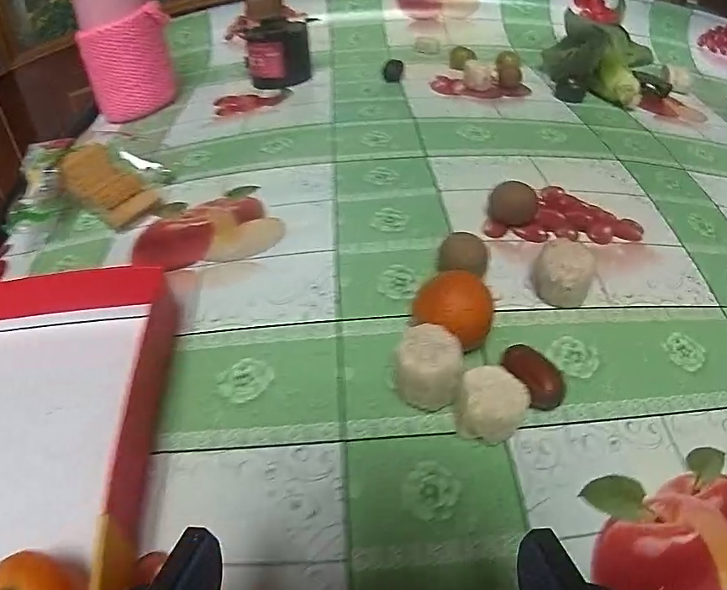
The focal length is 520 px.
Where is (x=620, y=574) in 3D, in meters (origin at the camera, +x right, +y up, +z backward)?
(0.083, -0.085, -0.133)

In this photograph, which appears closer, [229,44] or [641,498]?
[641,498]

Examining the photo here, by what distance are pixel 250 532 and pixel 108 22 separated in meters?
0.423

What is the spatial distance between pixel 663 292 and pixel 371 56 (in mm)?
386

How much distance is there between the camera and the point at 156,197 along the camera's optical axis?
30.6cm

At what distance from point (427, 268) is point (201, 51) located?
45.7 centimetres

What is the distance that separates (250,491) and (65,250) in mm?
217

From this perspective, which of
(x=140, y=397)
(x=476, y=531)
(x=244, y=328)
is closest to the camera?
(x=476, y=531)

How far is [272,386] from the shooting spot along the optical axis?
199 millimetres

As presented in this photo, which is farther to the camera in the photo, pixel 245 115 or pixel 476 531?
pixel 245 115

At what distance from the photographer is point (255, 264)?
25.4 centimetres

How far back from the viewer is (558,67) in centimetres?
42.8

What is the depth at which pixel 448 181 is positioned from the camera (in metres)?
0.300

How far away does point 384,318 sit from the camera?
22.2 centimetres

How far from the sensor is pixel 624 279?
0.772ft

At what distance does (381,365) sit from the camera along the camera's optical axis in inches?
8.02

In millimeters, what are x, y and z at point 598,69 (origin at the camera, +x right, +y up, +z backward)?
(204, 212, -401)

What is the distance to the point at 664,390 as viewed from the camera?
0.611 feet

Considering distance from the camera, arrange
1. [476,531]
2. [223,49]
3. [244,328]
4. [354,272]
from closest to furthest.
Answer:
1. [476,531]
2. [244,328]
3. [354,272]
4. [223,49]

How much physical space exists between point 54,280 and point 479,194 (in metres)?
0.227

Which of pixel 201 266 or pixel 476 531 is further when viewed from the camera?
pixel 201 266

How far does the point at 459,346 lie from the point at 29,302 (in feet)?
0.658

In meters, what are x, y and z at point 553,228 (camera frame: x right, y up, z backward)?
(0.100, 0.039, -0.264)
